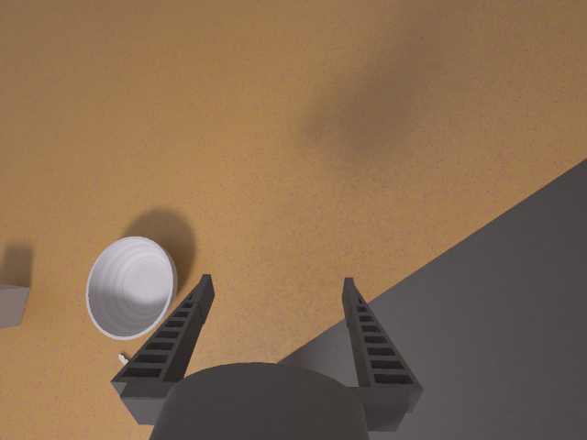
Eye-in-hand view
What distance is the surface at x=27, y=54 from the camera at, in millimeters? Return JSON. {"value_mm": 413}
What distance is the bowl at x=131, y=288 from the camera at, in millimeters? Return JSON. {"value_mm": 290}
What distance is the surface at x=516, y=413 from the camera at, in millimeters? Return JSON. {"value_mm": 698}
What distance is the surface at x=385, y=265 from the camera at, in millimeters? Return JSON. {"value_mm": 246}
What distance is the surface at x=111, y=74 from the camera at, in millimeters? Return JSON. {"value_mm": 367}
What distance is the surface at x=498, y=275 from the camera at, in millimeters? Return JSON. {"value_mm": 770}
